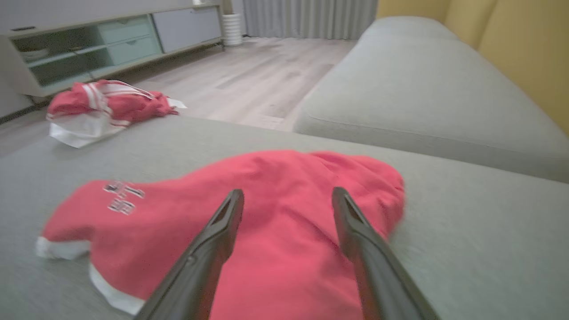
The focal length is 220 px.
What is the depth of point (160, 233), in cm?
14.9
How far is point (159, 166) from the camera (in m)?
0.28
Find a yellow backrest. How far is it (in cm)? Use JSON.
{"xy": [514, 29], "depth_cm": 72.5}
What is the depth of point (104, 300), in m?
0.16
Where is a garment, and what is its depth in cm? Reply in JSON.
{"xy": [91, 111], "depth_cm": 33.1}
